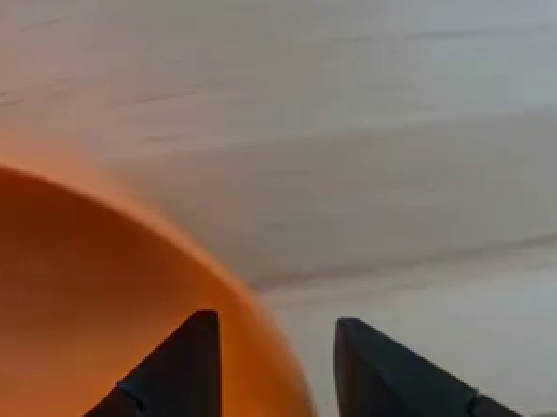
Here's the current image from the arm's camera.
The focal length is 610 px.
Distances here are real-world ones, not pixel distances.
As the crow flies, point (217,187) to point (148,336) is 3.7 centimeters.
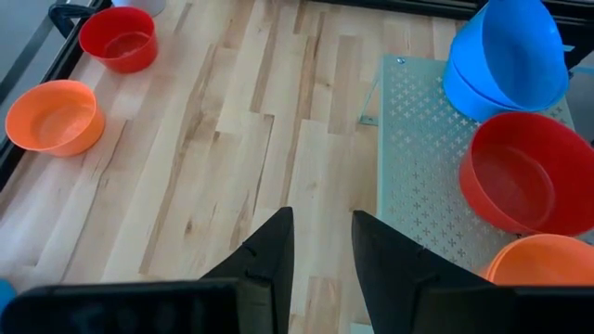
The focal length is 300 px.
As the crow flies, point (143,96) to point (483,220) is 51.2 centimeters.
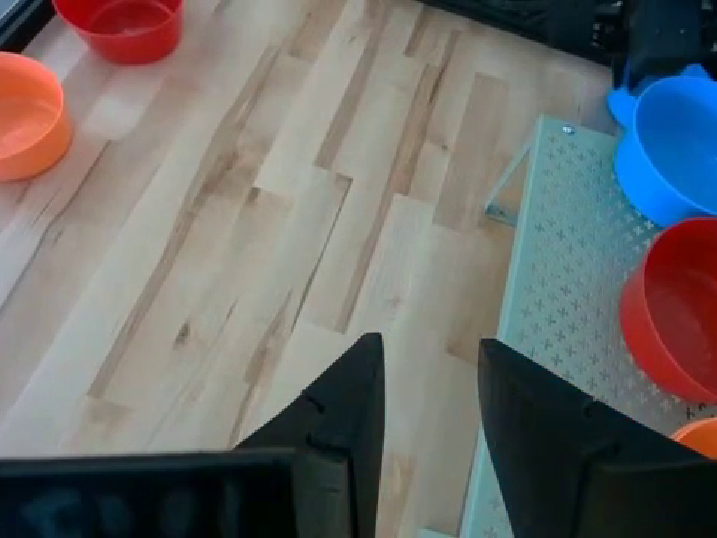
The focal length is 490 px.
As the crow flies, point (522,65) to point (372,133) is 21.9 centimeters.
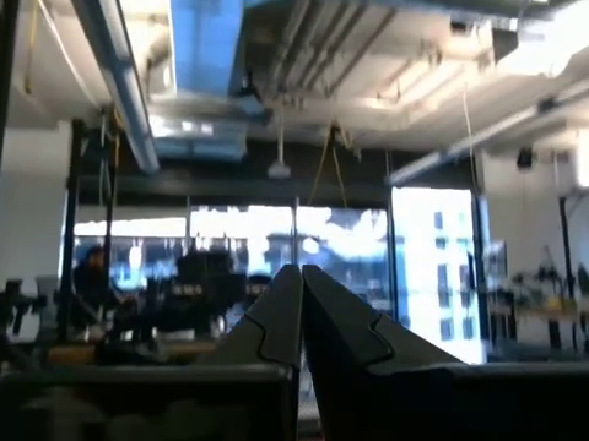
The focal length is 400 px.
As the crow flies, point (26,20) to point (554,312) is 469.9 centimeters.
